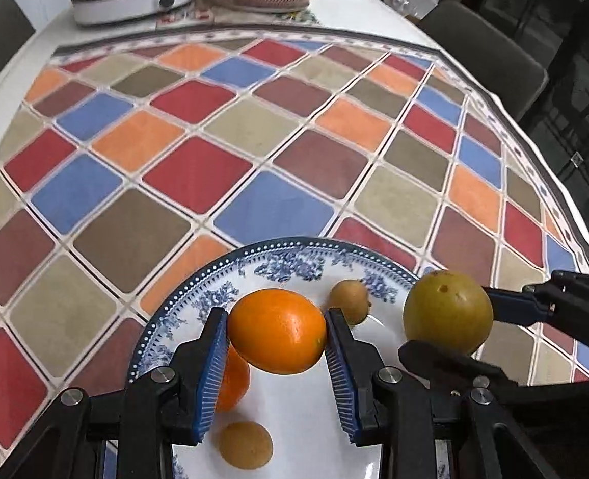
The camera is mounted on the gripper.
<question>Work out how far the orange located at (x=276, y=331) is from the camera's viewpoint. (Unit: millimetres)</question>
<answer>Close to 97 mm.</answer>
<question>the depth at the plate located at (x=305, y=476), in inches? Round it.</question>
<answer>Roughly 6 in from the viewpoint.</answer>
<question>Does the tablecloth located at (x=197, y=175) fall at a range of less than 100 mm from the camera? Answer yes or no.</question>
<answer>No.</answer>
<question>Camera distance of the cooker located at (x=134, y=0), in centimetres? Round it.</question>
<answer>Somewhere near 34 cm.</answer>
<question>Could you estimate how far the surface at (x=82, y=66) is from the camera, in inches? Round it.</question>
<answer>Close to 12 in.</answer>
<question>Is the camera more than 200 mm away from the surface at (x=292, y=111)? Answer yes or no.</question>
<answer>Yes.</answer>
